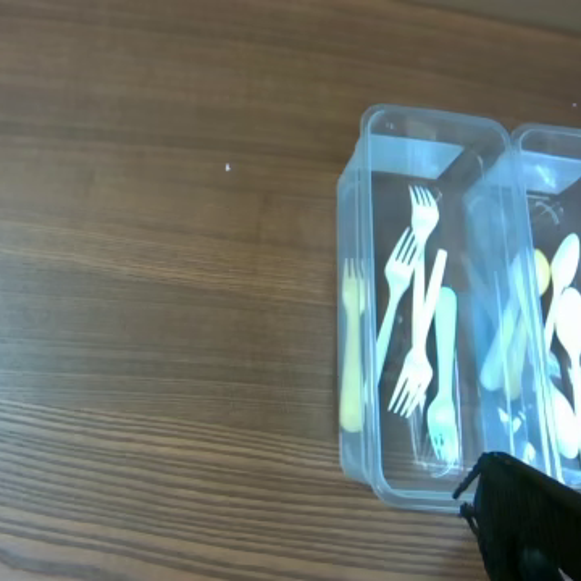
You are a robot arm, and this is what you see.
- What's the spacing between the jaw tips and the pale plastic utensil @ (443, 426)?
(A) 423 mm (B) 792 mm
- (A) 423 mm
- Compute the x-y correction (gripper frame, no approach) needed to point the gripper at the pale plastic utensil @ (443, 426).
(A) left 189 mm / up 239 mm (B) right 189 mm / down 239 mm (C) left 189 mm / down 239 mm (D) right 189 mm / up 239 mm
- (B) right 189 mm / down 239 mm
